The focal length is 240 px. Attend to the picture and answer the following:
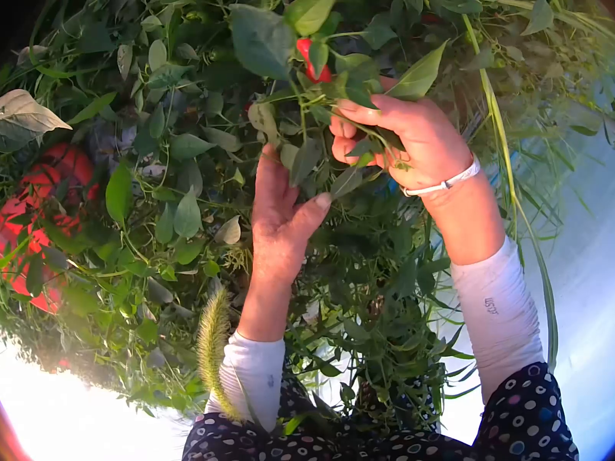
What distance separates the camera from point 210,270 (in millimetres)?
241

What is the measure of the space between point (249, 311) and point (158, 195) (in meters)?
0.153

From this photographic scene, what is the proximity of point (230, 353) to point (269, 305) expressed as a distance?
0.085 metres

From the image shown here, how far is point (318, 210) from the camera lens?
0.211 metres

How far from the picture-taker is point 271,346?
0.245 metres

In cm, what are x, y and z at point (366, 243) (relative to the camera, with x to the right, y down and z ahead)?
(8.5, 1.8, 33.5)

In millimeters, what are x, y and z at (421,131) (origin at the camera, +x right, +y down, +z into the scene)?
(72, -63, 128)

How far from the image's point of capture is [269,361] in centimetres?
24.4

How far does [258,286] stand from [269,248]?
45 millimetres

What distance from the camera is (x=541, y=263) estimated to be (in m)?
0.126

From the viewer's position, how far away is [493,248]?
0.154 metres

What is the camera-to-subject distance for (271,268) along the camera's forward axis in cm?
21.6

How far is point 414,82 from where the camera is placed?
0.397ft

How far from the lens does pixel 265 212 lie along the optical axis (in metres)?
0.218

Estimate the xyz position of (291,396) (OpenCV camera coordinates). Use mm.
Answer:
(-31, 278, 325)
